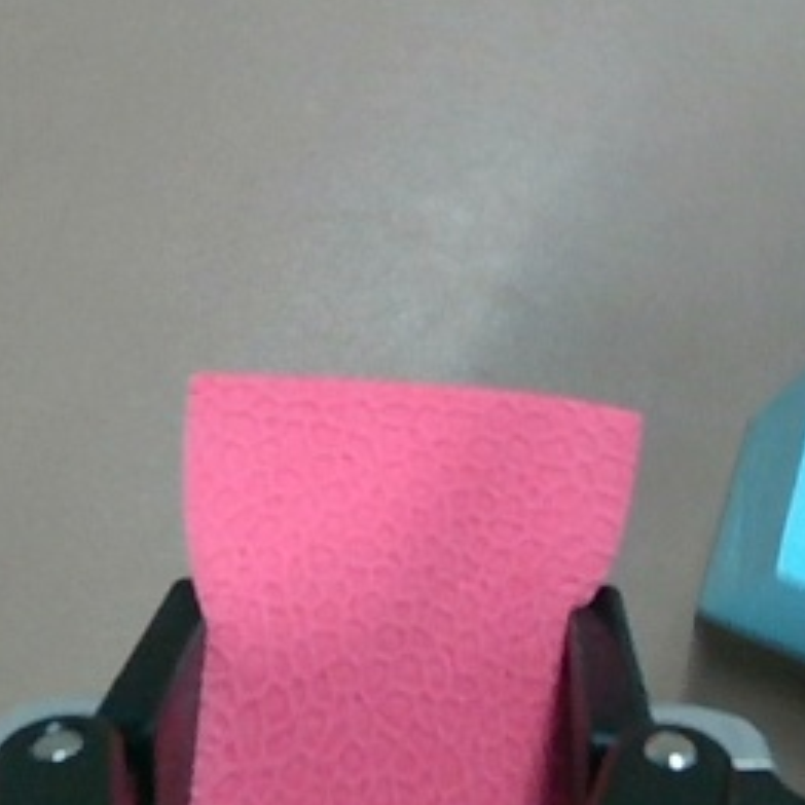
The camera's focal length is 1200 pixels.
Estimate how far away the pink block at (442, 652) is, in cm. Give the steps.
Real size ≈ 5.1 cm
Endpoints: (205, 637), (633, 665)
Size in the image = √((633 - 205)² + (665 - 637)²) = 429 px
Distance = focal length × real size / size in the image = 1200 × 5.1 / 429 = 14.3 cm
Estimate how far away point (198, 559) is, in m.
0.146
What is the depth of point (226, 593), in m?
0.145
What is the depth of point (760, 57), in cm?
41.7
